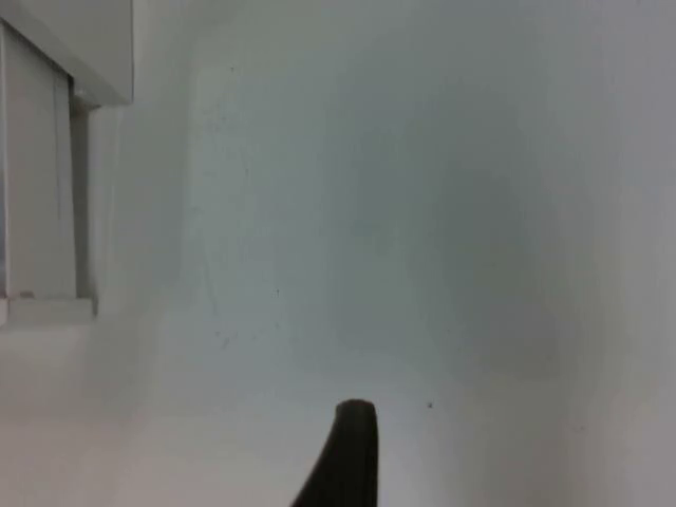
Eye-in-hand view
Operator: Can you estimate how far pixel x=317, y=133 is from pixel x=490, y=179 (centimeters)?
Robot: 10 cm.
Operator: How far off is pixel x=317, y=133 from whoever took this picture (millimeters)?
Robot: 366 mm.
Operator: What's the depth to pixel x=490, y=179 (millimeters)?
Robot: 349 mm.
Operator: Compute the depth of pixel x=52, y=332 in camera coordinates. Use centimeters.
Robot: 36 cm.
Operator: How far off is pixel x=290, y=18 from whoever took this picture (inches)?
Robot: 15 in.
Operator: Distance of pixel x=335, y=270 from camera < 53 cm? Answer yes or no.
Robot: Yes.
